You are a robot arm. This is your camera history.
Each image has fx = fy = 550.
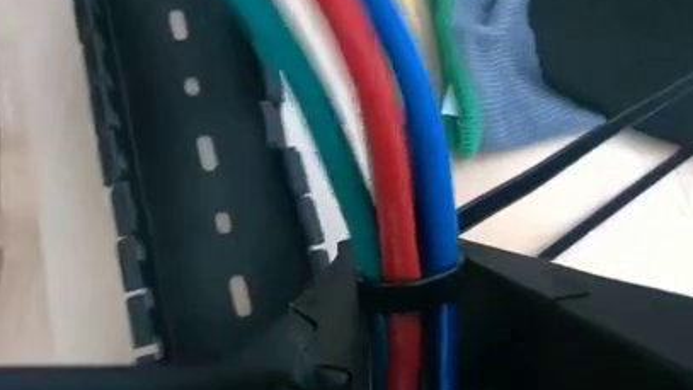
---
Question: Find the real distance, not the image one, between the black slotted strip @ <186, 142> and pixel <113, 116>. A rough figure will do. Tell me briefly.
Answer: They're about 2 cm apart.

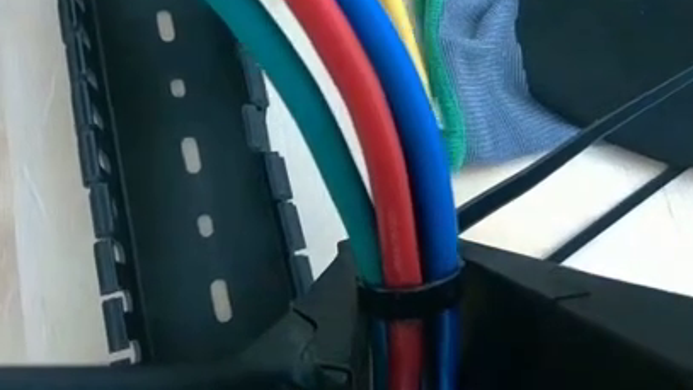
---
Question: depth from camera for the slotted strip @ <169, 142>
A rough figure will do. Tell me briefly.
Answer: 19 cm from the camera.

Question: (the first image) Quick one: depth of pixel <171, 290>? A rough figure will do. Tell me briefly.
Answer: Its depth is about 17 cm.

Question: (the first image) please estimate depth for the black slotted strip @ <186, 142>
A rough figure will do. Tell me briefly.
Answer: Approximately 17 cm.

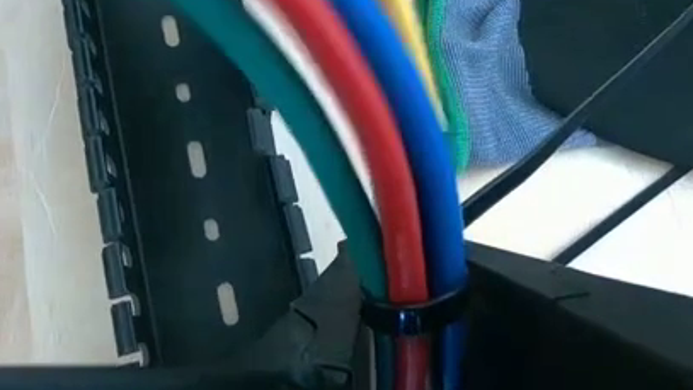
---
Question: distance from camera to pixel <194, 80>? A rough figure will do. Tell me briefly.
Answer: About 19 cm from the camera.

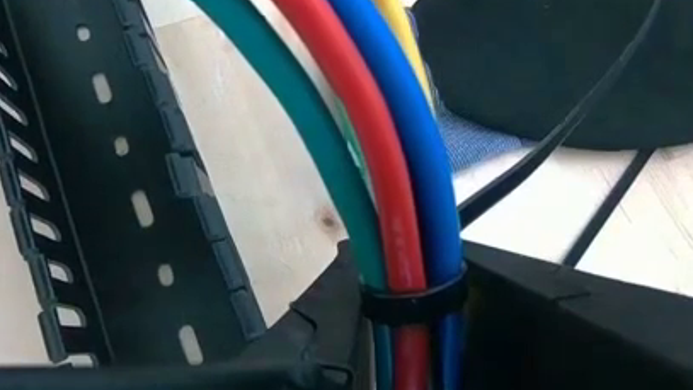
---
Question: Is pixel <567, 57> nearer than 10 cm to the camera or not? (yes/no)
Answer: No.

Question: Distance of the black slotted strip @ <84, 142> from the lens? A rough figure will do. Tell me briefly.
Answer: About 20 cm.

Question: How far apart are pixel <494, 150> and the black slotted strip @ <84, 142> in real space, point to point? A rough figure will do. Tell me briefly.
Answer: Straight line: 15 cm.

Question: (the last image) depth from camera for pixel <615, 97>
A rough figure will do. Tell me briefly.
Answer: The depth is 21 cm.

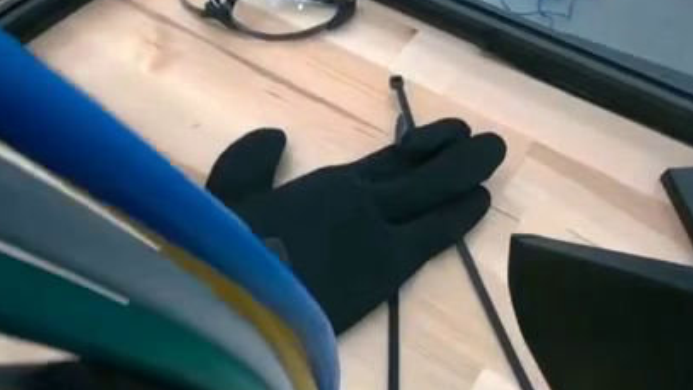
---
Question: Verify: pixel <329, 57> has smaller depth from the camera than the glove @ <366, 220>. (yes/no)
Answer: No.

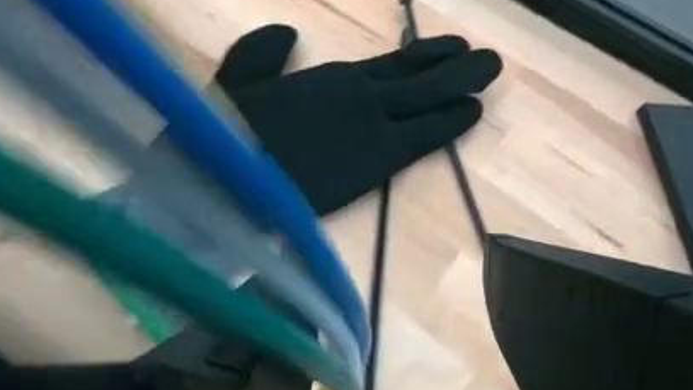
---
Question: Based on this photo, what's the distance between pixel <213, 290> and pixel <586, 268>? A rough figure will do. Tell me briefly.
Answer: Around 5 cm, point to point.

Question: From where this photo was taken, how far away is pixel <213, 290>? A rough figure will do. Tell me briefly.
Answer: Roughly 6 cm from the viewpoint.

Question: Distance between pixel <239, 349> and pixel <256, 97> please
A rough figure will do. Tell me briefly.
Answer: Looks like 22 cm.

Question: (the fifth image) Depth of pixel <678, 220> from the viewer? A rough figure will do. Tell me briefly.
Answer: 29 cm from the camera.

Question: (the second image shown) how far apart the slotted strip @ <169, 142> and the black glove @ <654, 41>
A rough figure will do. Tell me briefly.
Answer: It's about 19 cm.

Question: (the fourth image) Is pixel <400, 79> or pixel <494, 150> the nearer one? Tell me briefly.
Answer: Pixel <400, 79>, I think.

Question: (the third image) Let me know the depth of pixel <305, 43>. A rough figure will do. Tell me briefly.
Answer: Its depth is about 6 cm.

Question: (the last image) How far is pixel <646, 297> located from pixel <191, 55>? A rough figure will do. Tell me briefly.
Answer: Best guess: 30 cm.

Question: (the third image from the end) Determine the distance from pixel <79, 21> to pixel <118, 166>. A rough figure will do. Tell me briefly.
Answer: About 6 cm, straight-line.

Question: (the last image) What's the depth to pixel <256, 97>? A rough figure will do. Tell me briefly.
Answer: 28 cm from the camera.

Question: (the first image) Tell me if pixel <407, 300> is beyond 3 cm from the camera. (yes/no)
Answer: Yes.

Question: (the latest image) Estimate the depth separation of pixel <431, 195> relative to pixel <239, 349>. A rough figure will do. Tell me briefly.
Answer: Roughly 22 cm.

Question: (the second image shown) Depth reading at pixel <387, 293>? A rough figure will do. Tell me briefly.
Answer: It's 8 cm away.

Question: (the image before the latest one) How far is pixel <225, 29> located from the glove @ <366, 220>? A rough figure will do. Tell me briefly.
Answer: Just about 19 cm.

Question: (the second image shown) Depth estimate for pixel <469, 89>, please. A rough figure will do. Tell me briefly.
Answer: That's 20 cm.

